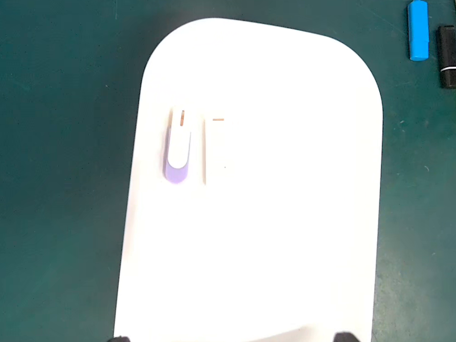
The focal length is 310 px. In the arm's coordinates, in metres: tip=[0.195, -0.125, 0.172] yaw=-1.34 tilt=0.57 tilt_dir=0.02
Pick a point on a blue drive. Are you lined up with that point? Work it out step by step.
Blue drive: pixel (417, 10)
Going straight down, the gripper lands at: (209, 238)
Error right in the image ≈ 0.192 m
Error up in the image ≈ 0.192 m
Image right, in the arm's axes = (cos(yaw), sin(yaw)) = (cos(-1.34), sin(-1.34)) = (0.229, -0.973)
Image up, in the arm's axes = (-sin(yaw), cos(yaw)) = (0.973, 0.229)
Move = error right · image right + error up · image up = 0.192 · (0.229, -0.973) + 0.192 · (0.973, 0.229) = (0.231, -0.143) m
New position = tip + move = (0.195, -0.125) + (0.231, -0.143) = (0.426, -0.268) m
Distance to move = √(0.231² + (-0.143)²) = 0.272 m
Lined up (within 0.02 m)? 0.272 ≥ 0.02, so no
